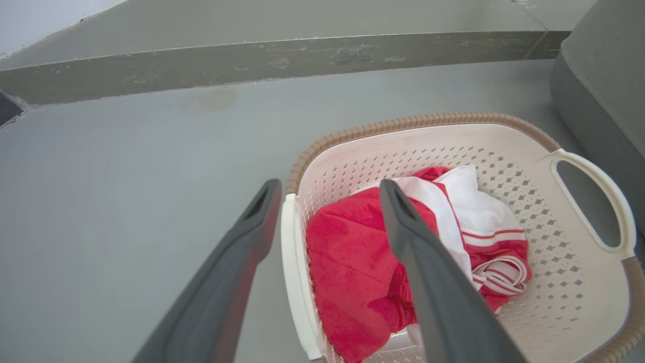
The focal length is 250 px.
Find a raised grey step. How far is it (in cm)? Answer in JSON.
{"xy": [302, 56], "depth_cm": 43.6}
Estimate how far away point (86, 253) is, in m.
0.30
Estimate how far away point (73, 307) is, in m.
0.27
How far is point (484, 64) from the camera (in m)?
0.53
